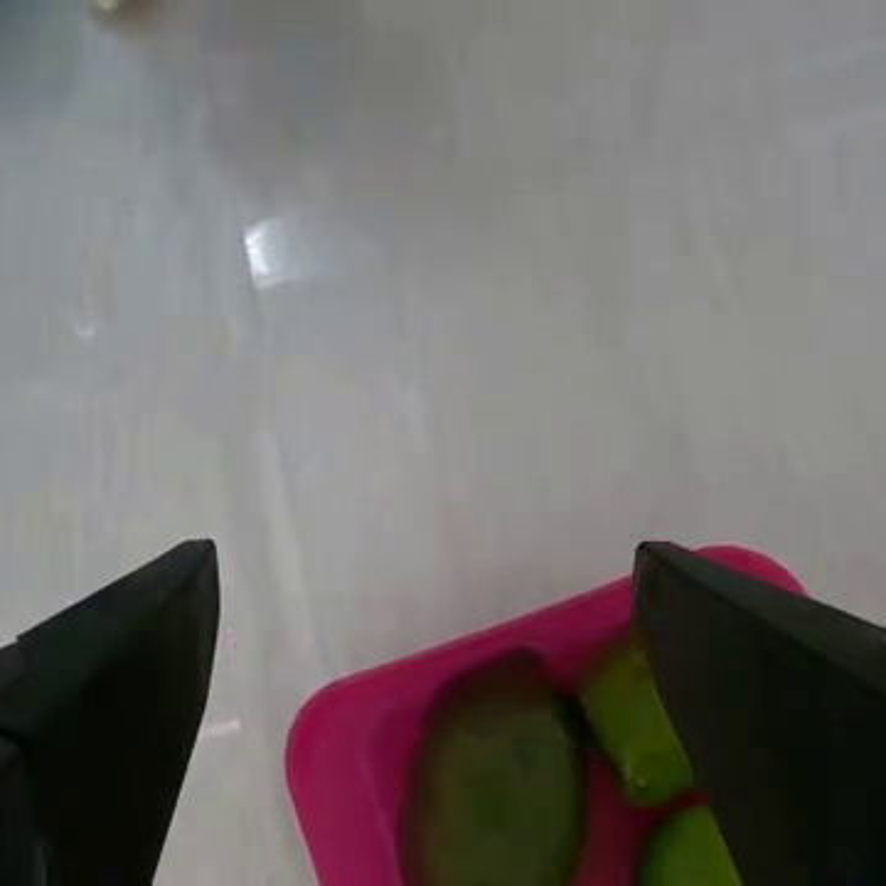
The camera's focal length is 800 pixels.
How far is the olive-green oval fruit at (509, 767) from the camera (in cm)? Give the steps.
Physical size: about 4.2 cm
Opposite edges: (412, 767), (582, 767)
Size in pixels = 582 - 412 = 170 px
Distance from the camera = focal length * physical size / size in pixels = 800 * 4.2 / 170 = 19.8 cm
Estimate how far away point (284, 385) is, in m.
0.279
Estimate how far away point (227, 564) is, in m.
0.265
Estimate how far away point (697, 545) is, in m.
0.248
